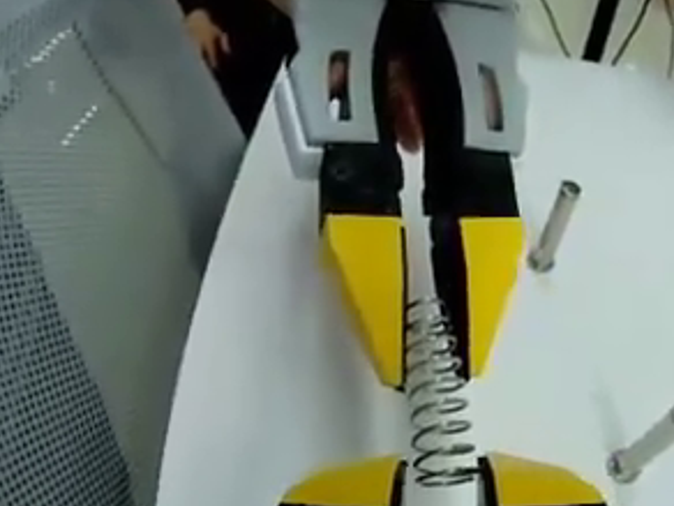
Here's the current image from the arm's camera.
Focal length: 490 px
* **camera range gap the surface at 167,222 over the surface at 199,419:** 70 millimetres
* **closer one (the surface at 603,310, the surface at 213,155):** The surface at 603,310
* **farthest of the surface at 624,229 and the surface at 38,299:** The surface at 624,229
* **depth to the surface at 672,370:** 211 millimetres
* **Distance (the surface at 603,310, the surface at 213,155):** 270 millimetres
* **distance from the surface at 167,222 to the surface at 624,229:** 295 millimetres
